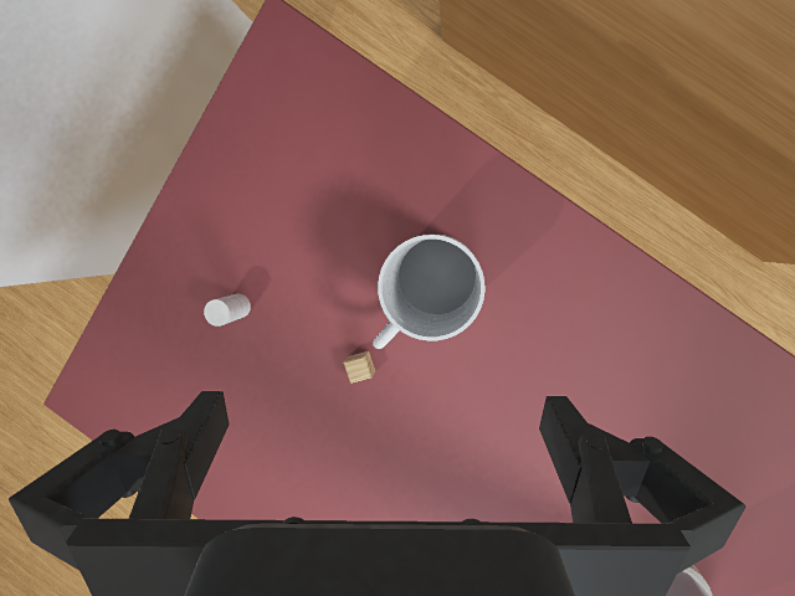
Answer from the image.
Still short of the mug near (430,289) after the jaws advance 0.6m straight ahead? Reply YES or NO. NO.
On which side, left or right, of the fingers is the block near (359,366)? Left.
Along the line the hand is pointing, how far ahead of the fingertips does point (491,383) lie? About 25.7cm.
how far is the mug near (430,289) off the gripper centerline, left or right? Right by 4.0cm.
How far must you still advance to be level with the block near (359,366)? About 26.0cm.
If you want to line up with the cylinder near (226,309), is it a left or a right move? Left.
